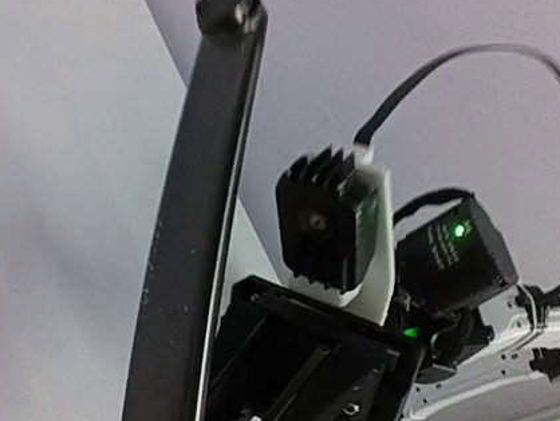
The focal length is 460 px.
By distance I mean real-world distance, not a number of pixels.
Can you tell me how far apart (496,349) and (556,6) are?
0.534m

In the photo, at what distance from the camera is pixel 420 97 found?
0.649m

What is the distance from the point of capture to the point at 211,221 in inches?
5.32

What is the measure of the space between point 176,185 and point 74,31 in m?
0.465

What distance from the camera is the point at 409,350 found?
0.193m

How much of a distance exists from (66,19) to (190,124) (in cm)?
45.8

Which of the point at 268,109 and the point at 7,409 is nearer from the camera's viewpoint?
the point at 7,409

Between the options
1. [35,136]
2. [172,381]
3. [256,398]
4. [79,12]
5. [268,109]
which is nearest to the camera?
[172,381]

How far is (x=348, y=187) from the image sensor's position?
0.165m

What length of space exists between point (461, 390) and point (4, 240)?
1.726ft

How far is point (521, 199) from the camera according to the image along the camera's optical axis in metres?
0.639

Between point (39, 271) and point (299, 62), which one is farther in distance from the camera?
point (299, 62)

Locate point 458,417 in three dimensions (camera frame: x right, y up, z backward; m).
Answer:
(0.339, -0.389, -0.757)

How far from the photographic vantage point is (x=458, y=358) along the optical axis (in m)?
0.299

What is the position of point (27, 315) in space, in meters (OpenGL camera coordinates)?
(-0.197, -0.081, -0.311)

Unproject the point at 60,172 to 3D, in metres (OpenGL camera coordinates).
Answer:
(-0.210, 0.037, -0.403)

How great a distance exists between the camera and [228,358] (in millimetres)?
183

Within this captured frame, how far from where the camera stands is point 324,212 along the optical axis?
0.172m

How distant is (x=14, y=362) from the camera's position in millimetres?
283

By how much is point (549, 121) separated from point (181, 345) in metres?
0.666

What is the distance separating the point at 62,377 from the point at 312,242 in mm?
257

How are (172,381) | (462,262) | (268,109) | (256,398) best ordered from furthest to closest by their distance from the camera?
1. (268,109)
2. (462,262)
3. (256,398)
4. (172,381)

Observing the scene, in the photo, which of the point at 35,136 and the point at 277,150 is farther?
the point at 277,150
